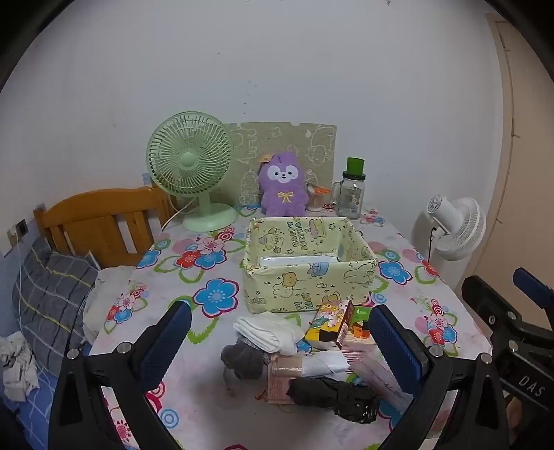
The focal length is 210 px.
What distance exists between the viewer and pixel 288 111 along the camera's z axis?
0.587 metres

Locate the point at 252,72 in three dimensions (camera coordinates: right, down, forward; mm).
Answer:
(-82, -530, 505)

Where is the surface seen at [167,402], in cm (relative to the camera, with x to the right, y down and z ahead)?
(-14.2, 20.4, 18.5)

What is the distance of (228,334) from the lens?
293mm

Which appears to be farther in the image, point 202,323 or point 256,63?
point 256,63

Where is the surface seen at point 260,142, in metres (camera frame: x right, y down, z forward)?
(-0.062, -0.323, 0.634)

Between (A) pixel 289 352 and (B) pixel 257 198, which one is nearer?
(A) pixel 289 352

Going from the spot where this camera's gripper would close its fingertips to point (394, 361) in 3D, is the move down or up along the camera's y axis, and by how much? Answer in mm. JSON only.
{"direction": "down", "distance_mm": 18}

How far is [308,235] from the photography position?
1.387 ft

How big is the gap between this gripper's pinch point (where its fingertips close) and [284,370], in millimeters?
152

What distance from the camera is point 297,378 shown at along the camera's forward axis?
0.213 metres

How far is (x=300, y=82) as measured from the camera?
536 mm

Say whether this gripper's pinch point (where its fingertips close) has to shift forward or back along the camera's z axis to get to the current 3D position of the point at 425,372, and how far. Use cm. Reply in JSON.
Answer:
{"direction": "back", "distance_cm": 7.7}

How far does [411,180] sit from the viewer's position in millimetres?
734

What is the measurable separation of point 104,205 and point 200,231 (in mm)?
495

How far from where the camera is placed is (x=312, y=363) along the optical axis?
23.0cm

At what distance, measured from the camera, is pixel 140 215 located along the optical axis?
675 mm

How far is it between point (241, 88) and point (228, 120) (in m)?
0.117

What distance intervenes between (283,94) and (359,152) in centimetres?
33.2

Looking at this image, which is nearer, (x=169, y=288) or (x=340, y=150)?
(x=169, y=288)

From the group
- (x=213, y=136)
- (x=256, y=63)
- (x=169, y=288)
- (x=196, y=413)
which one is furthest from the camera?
(x=256, y=63)

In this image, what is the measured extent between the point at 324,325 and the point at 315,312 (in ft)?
0.205

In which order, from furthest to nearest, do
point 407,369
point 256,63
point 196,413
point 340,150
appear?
1. point 340,150
2. point 256,63
3. point 196,413
4. point 407,369

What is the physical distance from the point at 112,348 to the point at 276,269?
11.99 inches

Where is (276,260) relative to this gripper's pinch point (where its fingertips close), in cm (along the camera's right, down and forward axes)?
(-0.6, 0.2, 30.6)

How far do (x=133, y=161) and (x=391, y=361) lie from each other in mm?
848

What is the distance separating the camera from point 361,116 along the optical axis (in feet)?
1.980
